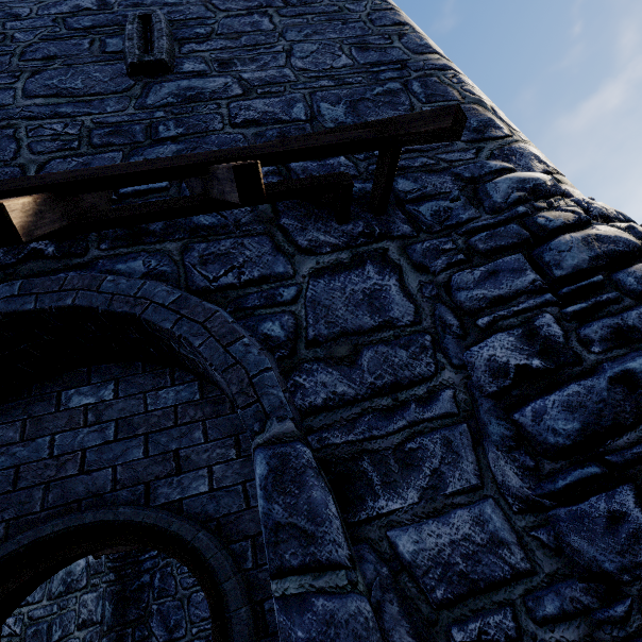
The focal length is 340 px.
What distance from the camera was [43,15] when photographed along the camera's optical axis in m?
4.92

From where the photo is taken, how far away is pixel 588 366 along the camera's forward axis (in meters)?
2.06

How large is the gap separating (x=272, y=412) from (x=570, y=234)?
253 cm

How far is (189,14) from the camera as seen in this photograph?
5030mm

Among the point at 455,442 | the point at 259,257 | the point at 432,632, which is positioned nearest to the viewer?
the point at 432,632

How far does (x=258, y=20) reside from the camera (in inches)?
195

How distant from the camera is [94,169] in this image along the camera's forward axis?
206 cm

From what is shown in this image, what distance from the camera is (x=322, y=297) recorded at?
8.20 ft

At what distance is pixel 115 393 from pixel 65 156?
2343 mm

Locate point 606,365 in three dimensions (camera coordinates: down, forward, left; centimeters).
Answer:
(26, 203, -169)

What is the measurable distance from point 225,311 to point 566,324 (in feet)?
7.46

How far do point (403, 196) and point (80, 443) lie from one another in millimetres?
3444

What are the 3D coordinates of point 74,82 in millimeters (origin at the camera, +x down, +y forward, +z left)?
(-2798, 3982, 2893)

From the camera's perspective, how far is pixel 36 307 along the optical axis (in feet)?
7.56

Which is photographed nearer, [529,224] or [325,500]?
[325,500]

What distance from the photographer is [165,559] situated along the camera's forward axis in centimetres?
818

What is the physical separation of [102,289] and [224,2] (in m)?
5.53

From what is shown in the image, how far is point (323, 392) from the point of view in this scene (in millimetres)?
2131

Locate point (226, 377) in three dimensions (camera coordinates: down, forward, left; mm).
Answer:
(349, 2075, 578)

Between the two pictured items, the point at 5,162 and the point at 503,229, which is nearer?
the point at 503,229

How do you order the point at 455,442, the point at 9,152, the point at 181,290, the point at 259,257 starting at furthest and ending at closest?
the point at 9,152 → the point at 259,257 → the point at 181,290 → the point at 455,442

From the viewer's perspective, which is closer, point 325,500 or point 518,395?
point 325,500

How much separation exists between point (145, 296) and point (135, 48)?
3813 mm
